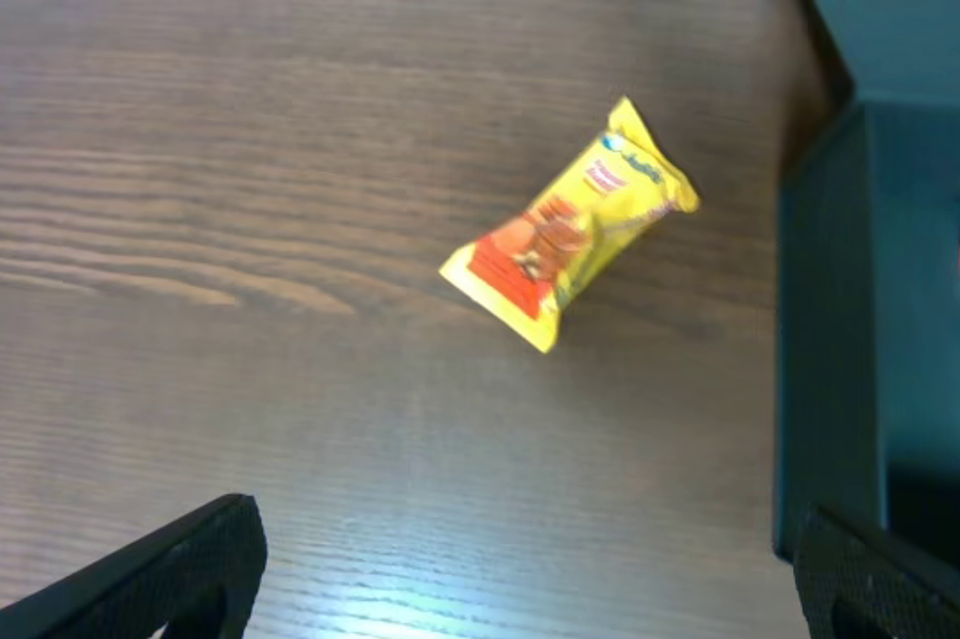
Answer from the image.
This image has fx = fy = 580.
Prompt: How far must the end effector move forward until its tips are level with the yellow foil snack packet at column 527, row 267? No need to be exact.
Response: 18 cm

